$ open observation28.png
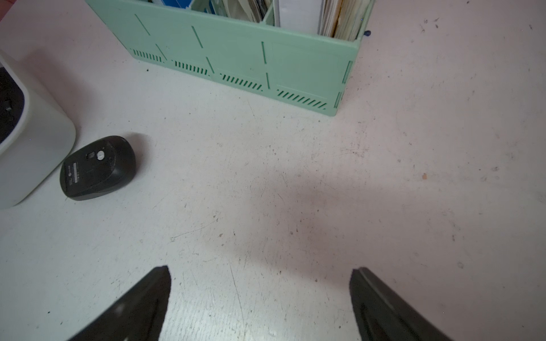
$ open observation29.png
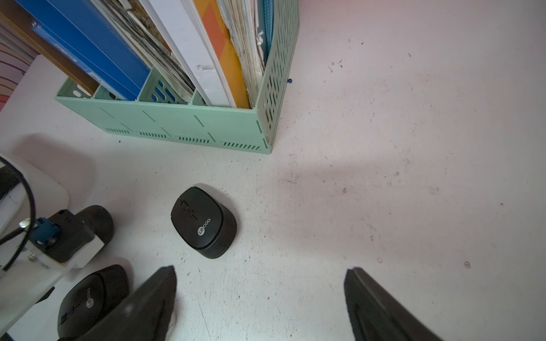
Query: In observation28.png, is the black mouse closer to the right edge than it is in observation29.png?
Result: no
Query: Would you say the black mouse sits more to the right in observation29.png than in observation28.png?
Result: yes
